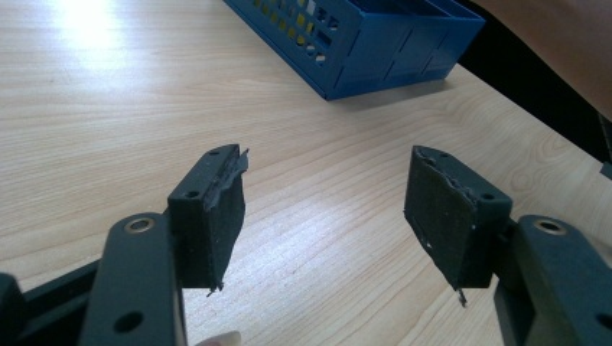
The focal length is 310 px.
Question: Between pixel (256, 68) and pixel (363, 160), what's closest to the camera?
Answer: pixel (363, 160)

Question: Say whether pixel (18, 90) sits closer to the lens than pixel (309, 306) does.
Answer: no

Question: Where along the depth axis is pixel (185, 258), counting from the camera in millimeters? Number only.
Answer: 79

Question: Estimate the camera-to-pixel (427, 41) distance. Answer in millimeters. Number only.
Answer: 354

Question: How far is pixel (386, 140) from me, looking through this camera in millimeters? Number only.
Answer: 305

